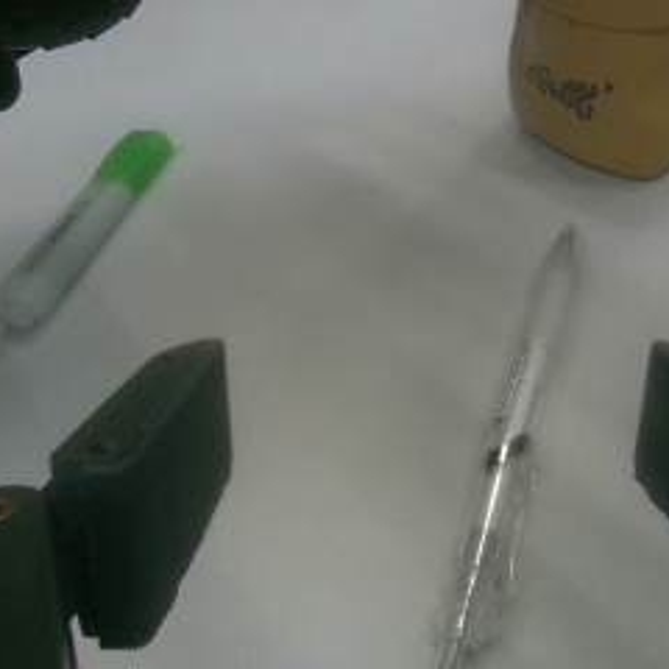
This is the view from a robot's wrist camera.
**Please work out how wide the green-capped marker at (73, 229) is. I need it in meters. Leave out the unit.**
0.024

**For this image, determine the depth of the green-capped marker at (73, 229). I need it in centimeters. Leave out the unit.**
26.7

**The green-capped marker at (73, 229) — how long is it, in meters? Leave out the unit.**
0.122

